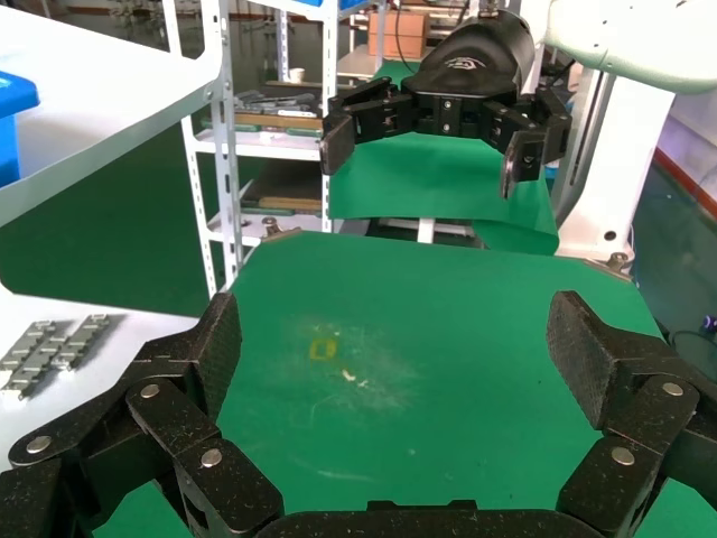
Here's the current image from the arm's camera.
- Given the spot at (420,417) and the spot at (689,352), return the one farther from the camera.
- Comparing the spot at (420,417) with the spot at (689,352), the object at greater depth is the spot at (689,352).
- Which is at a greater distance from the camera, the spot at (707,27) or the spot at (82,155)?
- Of the spot at (707,27) and the spot at (82,155), the one with the larger depth is the spot at (707,27).
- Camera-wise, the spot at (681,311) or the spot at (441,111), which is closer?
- Comparing how far the spot at (681,311) and the spot at (441,111) are from the camera, the nearer is the spot at (441,111).
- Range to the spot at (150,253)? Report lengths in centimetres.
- The distance between the lens and the spot at (150,253) is 228.8 centimeters.
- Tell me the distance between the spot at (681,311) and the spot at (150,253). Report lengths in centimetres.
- The estimated distance from the spot at (150,253) to the spot at (681,311) is 247.9 centimeters.
